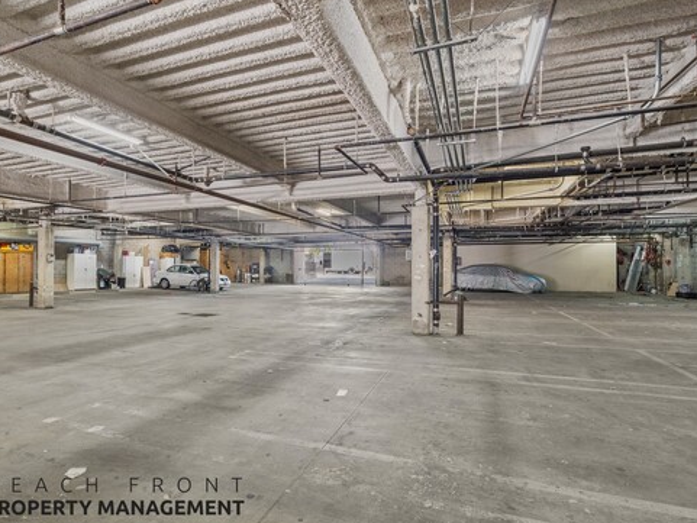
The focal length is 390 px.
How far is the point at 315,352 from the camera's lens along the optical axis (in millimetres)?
5850

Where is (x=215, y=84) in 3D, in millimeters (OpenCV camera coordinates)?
(-1395, -1827, 3967)

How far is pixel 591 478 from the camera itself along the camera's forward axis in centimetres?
256

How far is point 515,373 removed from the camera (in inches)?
200

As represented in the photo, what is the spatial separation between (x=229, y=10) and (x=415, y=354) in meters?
4.85

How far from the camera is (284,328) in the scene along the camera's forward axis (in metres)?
8.04

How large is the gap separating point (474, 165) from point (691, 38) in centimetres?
251

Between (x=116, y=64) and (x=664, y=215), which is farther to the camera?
(x=664, y=215)

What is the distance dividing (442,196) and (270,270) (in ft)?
68.5

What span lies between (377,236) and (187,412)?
1655 cm

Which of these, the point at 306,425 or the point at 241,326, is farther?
the point at 241,326

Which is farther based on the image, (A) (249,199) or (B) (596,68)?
(A) (249,199)

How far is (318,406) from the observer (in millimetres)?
3612

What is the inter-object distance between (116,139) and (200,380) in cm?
403

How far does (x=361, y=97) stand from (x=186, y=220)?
1171cm

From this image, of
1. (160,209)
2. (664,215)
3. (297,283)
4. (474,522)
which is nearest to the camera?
(474,522)

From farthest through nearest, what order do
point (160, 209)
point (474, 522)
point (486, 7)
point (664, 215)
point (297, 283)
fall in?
point (297, 283)
point (664, 215)
point (160, 209)
point (486, 7)
point (474, 522)

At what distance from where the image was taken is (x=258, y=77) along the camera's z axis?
387 centimetres

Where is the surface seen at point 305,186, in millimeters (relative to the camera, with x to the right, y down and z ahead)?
(-983, -1625, 8490)

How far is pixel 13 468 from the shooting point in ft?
7.25

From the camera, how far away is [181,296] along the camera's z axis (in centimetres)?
1564

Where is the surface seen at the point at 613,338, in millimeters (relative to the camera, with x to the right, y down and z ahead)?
(4772, 1412, 7755)

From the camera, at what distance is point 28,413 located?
121 inches
